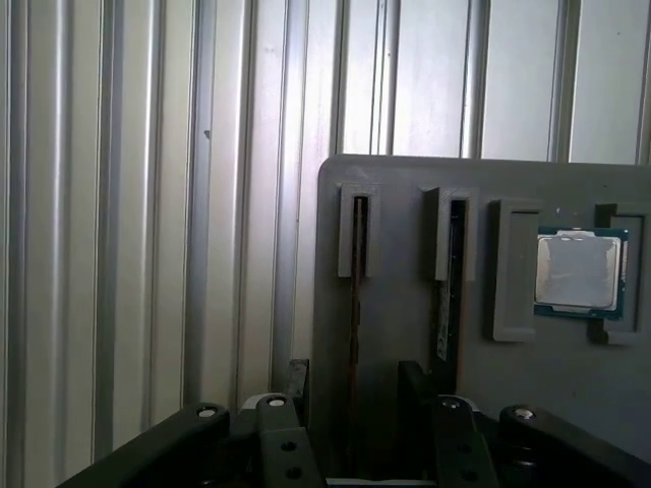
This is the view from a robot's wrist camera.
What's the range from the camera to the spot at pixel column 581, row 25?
17.3 centimeters or so.
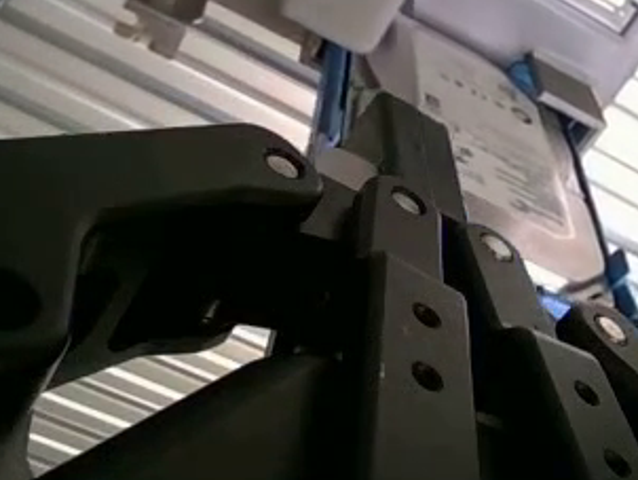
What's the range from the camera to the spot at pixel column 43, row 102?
39.6 centimeters or so.
